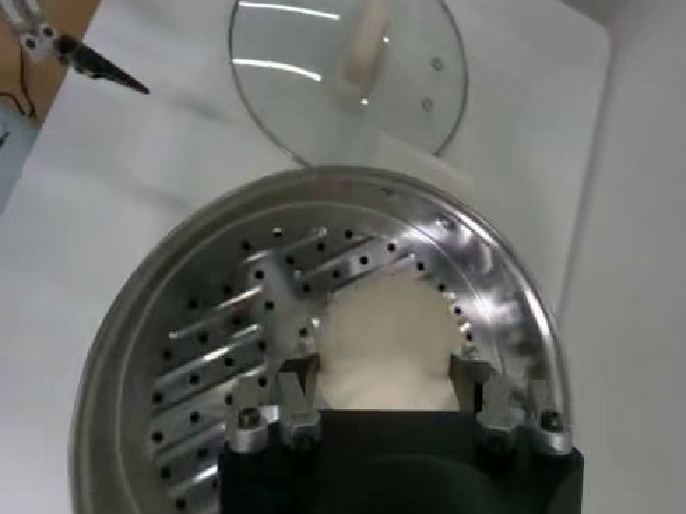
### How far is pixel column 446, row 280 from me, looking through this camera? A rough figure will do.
0.33 m

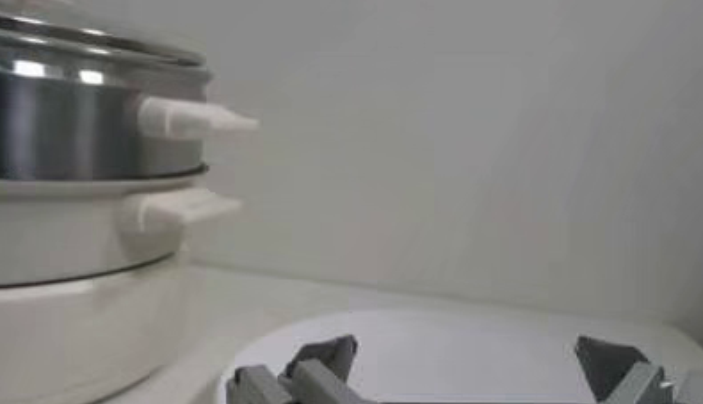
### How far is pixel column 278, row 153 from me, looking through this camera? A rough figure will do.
0.71 m

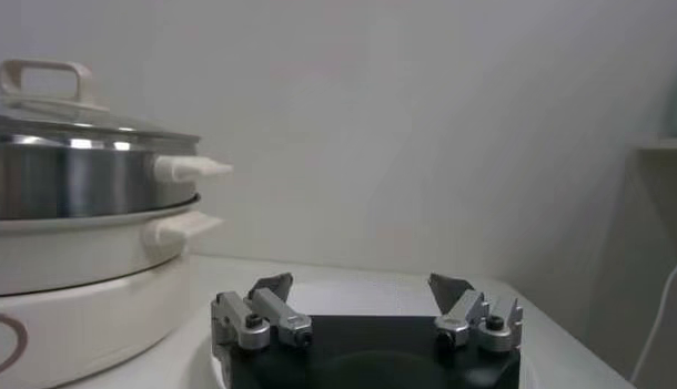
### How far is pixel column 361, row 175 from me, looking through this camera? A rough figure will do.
0.67 m

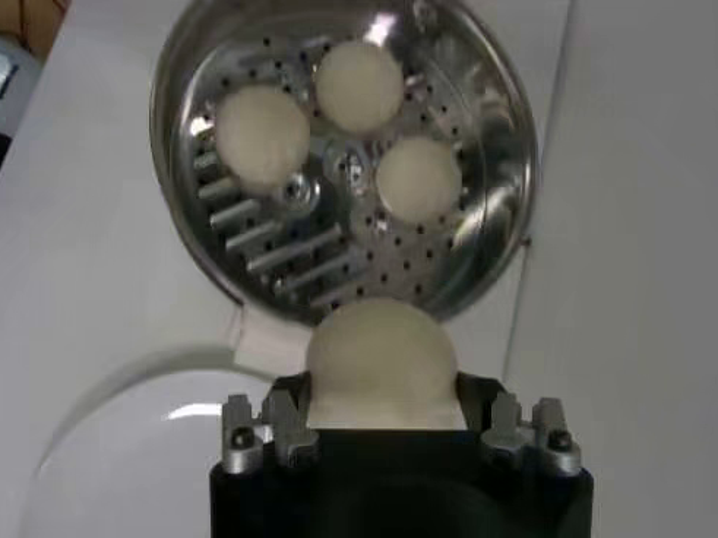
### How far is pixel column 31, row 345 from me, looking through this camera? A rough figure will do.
0.46 m

